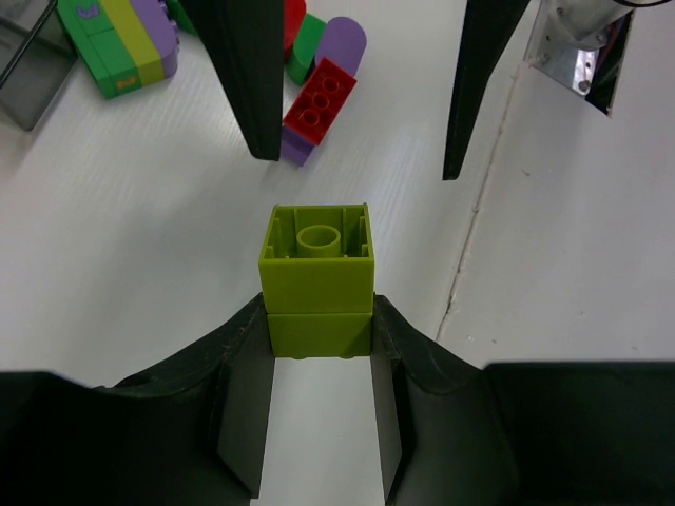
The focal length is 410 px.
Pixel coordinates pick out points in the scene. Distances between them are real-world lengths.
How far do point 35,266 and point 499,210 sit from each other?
40.0 centimetres

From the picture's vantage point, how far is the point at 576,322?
427 millimetres

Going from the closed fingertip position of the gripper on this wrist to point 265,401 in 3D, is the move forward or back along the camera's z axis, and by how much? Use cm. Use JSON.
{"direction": "back", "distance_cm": 2.9}

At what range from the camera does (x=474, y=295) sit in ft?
1.29

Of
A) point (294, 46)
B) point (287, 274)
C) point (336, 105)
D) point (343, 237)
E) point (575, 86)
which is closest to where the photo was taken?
point (287, 274)

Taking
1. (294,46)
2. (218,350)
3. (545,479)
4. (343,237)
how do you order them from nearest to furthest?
(545,479) < (218,350) < (343,237) < (294,46)

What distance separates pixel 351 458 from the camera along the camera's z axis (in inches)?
13.61

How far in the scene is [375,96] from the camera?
391 mm

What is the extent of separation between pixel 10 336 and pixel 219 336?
0.27 m

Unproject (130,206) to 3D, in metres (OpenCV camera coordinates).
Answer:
(-0.162, -0.036, 0.314)

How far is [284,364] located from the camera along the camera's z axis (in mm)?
337

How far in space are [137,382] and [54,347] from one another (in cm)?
27.5

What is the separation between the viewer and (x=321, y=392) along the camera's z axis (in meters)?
0.34

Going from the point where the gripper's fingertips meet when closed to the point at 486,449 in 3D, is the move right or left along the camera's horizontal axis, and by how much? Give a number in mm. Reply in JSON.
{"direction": "right", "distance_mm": 21}

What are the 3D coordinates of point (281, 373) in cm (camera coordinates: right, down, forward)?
(-4.9, 9.8, 33.5)

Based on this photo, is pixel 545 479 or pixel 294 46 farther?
pixel 294 46

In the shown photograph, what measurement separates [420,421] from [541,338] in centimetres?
40.8

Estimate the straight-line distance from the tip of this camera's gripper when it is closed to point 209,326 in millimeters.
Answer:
202

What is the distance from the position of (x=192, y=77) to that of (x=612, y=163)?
0.46 metres

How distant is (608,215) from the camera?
458mm

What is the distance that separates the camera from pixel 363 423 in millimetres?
352

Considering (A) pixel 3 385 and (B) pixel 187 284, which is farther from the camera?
(B) pixel 187 284

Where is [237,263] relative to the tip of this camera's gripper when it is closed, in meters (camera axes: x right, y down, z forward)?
(-0.077, -0.011, 0.185)

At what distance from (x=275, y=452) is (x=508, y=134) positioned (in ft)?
1.24

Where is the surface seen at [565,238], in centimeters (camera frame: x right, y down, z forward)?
(23.8, -1.6, 43.5)

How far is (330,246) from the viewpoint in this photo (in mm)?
122

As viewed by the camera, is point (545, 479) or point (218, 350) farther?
point (218, 350)
